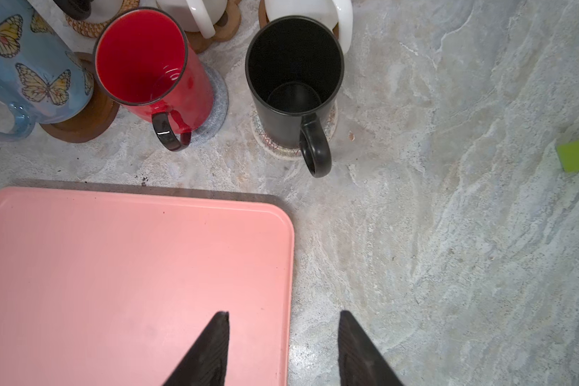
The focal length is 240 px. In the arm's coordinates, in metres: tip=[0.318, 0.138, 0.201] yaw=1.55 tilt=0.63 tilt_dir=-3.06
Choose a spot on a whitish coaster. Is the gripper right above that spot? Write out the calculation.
Whitish coaster: pixel (281, 150)
Where the gripper would land: (288, 262)
Gap right in the picture ~ -0.007 m
Gap up in the picture ~ 0.123 m
Picture right, in the arm's axes = (cos(yaw), sin(yaw)) = (cos(1.55), sin(1.55)) = (0.021, 1.000)
Picture up, in the arm's axes = (-sin(yaw), cos(yaw)) = (-1.000, 0.021)
Move = gap right * picture right + gap up * picture up = -0.007 * (0.021, 1.000) + 0.123 * (-1.000, 0.021) = (-0.123, -0.004) m
Target = tip + move = (0.318, 0.138) + (-0.123, -0.004) = (0.195, 0.134) m
Length of the move = sqrt((-0.123)**2 + (-0.004)**2) = 0.123 m
Lined up (within 0.02 m)? 0.123 >= 0.02, so no
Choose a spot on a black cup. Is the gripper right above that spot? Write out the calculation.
Black cup: pixel (294, 81)
Where the gripper would land: (288, 262)
Gap right in the picture ~ 0.010 m
Gap up in the picture ~ 0.197 m
Picture right, in the arm's axes = (cos(yaw), sin(yaw)) = (cos(1.55), sin(1.55)) = (0.021, 1.000)
Picture up, in the arm's axes = (-sin(yaw), cos(yaw)) = (-1.000, 0.021)
Move = gap right * picture right + gap up * picture up = 0.010 * (0.021, 1.000) + 0.197 * (-1.000, 0.021) = (-0.197, 0.014) m
Target = tip + move = (0.318, 0.138) + (-0.197, 0.014) = (0.121, 0.152) m
Length of the move = sqrt((-0.197)**2 + 0.014**2) = 0.197 m
Lined up (within 0.02 m)? 0.197 >= 0.02, so no
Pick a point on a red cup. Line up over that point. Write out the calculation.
Red cup: pixel (148, 66)
Where the gripper would land: (288, 262)
Gap right in the picture ~ -0.156 m
Gap up in the picture ~ 0.209 m
Picture right, in the arm's axes = (cos(yaw), sin(yaw)) = (cos(1.55), sin(1.55)) = (0.021, 1.000)
Picture up, in the arm's axes = (-sin(yaw), cos(yaw)) = (-1.000, 0.021)
Move = gap right * picture right + gap up * picture up = -0.156 * (0.021, 1.000) + 0.209 * (-1.000, 0.021) = (-0.212, -0.152) m
Target = tip + move = (0.318, 0.138) + (-0.212, -0.152) = (0.106, -0.014) m
Length of the move = sqrt((-0.212)**2 + (-0.152)**2) = 0.261 m
Lined up already (within 0.02 m)? 0.261 >= 0.02, so no
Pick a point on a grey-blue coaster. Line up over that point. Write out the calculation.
Grey-blue coaster: pixel (216, 107)
Where the gripper would land: (288, 262)
Gap right in the picture ~ -0.087 m
Gap up in the picture ~ 0.175 m
Picture right, in the arm's axes = (cos(yaw), sin(yaw)) = (cos(1.55), sin(1.55)) = (0.021, 1.000)
Picture up, in the arm's axes = (-sin(yaw), cos(yaw)) = (-1.000, 0.021)
Move = gap right * picture right + gap up * picture up = -0.087 * (0.021, 1.000) + 0.175 * (-1.000, 0.021) = (-0.177, -0.083) m
Target = tip + move = (0.318, 0.138) + (-0.177, -0.083) = (0.141, 0.055) m
Length of the move = sqrt((-0.177)**2 + (-0.083)**2) = 0.195 m
Lined up already (within 0.02 m)? 0.195 >= 0.02, so no
